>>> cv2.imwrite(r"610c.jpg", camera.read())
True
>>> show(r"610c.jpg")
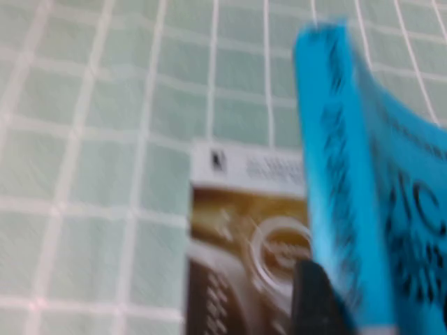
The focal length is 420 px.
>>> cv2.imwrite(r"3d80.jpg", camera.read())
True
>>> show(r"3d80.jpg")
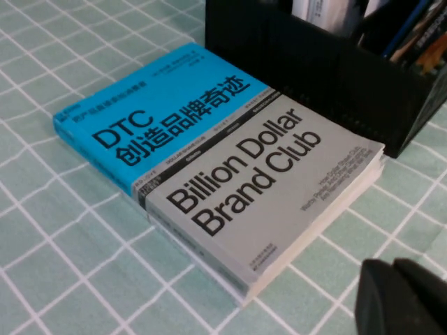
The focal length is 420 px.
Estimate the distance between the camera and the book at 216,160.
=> Maybe 33.3 centimeters.
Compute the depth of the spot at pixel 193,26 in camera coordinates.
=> 51.6 centimeters from the camera.
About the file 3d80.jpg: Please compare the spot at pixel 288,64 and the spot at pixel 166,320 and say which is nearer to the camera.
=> I'd say the spot at pixel 166,320.
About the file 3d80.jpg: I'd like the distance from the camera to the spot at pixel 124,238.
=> That's 32.4 centimeters.
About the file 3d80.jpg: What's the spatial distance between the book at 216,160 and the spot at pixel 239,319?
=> Roughly 11.9 centimeters.
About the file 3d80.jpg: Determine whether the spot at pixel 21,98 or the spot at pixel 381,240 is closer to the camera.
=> That's the spot at pixel 381,240.
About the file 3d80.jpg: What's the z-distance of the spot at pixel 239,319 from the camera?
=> I'd estimate 28.9 centimeters.
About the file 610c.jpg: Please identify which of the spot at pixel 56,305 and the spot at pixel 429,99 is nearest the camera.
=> The spot at pixel 56,305.
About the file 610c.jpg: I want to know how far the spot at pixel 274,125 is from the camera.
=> The depth is 28.6 centimeters.
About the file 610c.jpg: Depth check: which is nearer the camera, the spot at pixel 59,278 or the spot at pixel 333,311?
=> It looks like the spot at pixel 333,311 is nearer.
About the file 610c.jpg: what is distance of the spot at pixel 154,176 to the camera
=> Looks like 24.6 centimeters.
